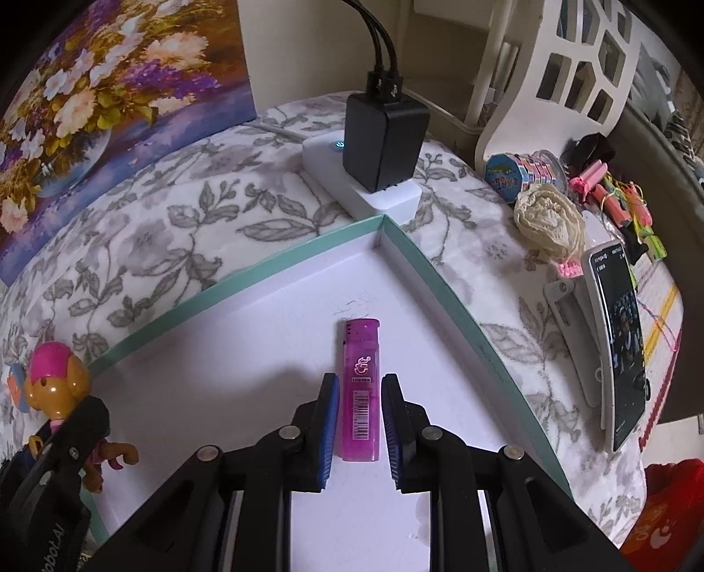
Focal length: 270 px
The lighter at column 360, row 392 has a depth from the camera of 5.4 inches.
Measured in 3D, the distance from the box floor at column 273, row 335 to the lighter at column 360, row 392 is 2.5 inches.
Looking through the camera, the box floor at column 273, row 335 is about 6.3 inches away.
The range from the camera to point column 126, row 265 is 7.1 inches.
